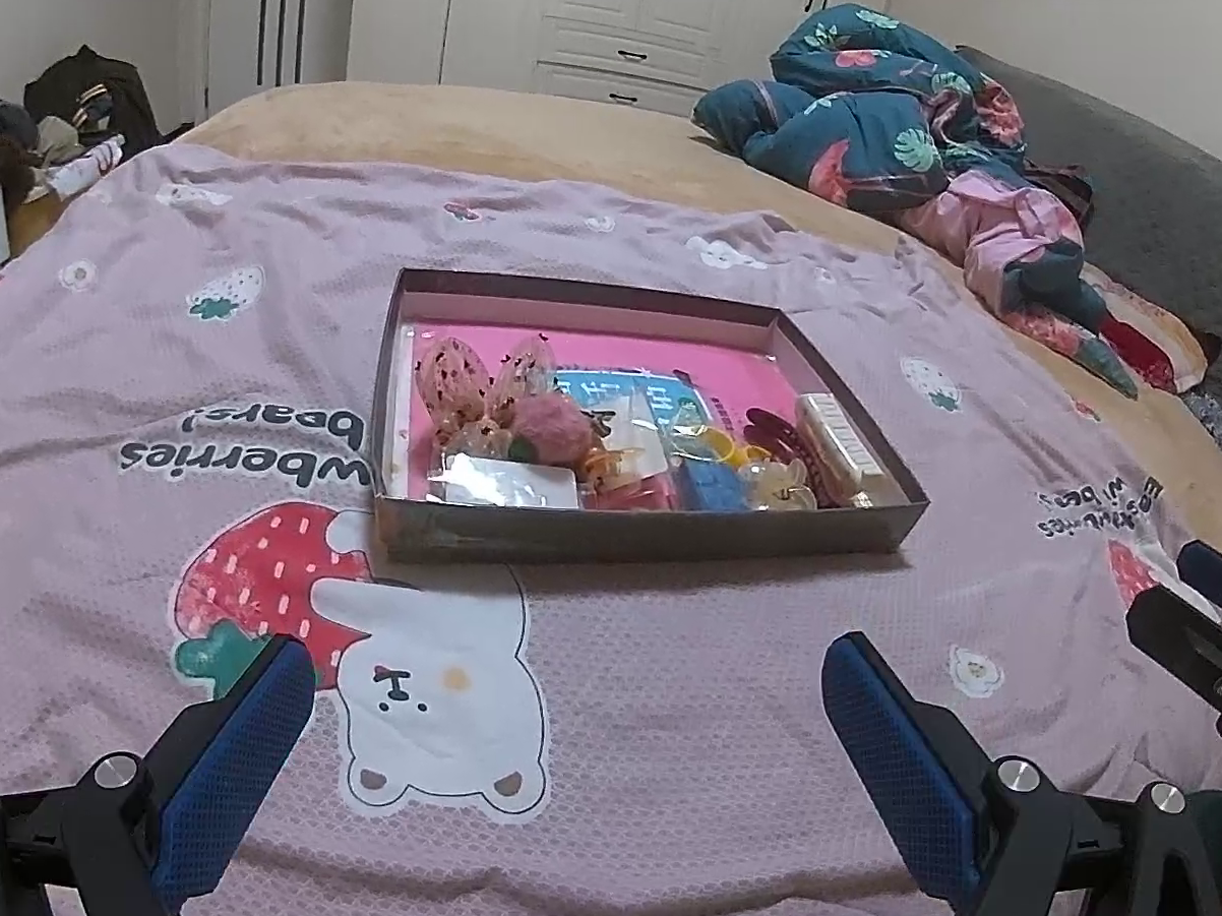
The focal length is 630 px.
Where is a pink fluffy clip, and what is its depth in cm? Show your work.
Location: (555, 426)
Edges: (425, 404), (571, 399)
Apparent size = √((571 − 425)² + (404 − 399)²) = 146 px
True size ≈ 7.3 cm
Depth = focal length × true size / apparent size = 630 × 7.3 / 146 = 31.5 cm
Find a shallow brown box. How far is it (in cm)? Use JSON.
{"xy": [647, 533], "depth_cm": 28.1}
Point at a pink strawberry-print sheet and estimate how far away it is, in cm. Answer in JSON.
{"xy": [57, 434], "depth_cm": 26.7}
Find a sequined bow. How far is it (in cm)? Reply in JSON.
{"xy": [464, 383], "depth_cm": 31.5}
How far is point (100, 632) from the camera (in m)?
0.196
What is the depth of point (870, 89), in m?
1.065
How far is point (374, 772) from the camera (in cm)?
19.1
